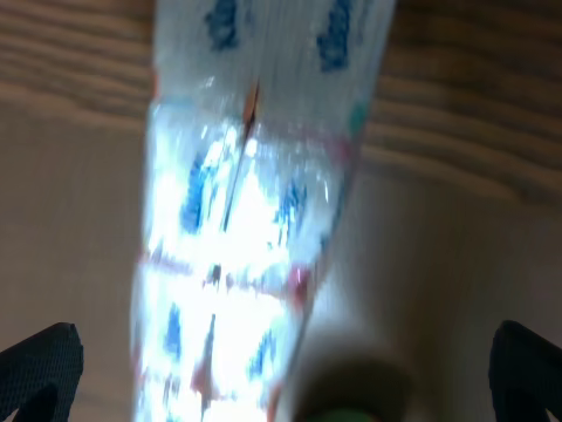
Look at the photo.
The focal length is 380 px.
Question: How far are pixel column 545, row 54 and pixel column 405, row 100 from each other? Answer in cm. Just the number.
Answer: 5.4

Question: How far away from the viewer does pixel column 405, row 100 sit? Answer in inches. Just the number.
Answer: 6.6

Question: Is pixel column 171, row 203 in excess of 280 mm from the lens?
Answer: No.

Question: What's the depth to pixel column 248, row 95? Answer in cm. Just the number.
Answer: 9.6

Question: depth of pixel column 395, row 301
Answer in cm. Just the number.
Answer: 20.9

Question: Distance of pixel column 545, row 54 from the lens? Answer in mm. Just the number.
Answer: 158

